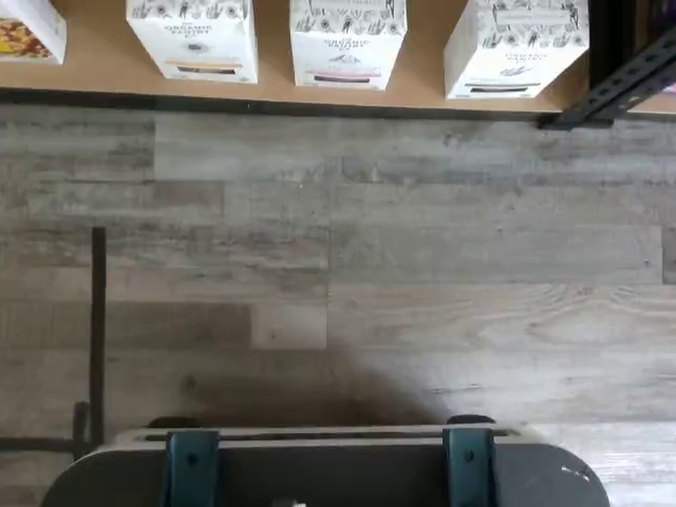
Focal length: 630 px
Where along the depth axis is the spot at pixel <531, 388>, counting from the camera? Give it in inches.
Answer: 36.0
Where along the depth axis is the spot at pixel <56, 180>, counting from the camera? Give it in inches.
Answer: 35.1
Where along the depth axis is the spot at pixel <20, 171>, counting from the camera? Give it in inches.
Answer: 35.0
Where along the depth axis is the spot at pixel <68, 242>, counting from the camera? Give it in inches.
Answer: 35.0
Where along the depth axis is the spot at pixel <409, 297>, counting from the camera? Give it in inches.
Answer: 35.7
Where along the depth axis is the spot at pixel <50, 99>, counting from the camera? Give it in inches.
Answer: 34.5
